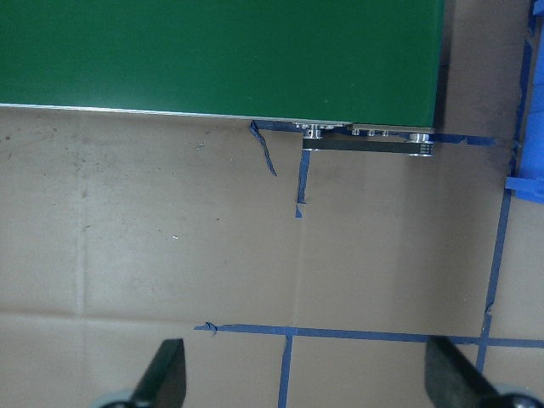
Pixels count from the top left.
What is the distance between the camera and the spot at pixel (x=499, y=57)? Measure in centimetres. 43.6 centimetres
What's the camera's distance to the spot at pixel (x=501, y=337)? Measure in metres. 0.480 metres
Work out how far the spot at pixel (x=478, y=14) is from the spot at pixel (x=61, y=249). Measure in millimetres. 534 millimetres
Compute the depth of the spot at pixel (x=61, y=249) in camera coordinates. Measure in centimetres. 45.3 centimetres
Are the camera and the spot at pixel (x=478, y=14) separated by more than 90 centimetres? no
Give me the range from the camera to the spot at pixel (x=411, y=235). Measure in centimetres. 46.1 centimetres
